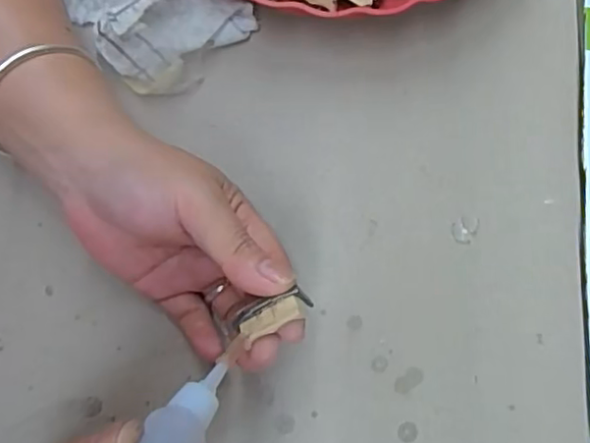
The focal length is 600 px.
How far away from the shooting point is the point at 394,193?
33.6 centimetres

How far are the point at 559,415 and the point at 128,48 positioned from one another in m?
0.304

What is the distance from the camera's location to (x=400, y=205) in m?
0.335

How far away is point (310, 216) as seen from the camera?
33.4 cm

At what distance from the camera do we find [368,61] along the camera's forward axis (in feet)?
1.125

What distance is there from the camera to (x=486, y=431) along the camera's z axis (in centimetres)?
32.3

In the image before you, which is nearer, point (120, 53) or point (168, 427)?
point (168, 427)

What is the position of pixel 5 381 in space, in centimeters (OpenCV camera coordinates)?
(-14.2, 7.7, 31.9)

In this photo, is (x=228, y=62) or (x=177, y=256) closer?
(x=177, y=256)

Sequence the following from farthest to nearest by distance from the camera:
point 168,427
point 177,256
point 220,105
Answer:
point 220,105 > point 177,256 > point 168,427

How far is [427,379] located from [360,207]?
99 millimetres

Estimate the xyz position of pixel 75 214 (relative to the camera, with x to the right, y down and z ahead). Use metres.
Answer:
(-0.102, -0.005, 0.291)

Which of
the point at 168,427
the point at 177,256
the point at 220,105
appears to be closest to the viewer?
the point at 168,427

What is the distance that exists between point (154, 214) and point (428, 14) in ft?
0.657

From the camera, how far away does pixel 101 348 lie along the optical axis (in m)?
0.323

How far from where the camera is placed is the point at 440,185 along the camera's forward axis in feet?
1.103

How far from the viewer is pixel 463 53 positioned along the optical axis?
13.42 inches

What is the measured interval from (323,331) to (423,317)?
55 millimetres

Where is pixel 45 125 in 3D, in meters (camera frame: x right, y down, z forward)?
(-0.113, -0.045, 0.281)

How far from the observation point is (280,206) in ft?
1.098

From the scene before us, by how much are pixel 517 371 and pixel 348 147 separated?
154mm

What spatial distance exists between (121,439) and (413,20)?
0.266m
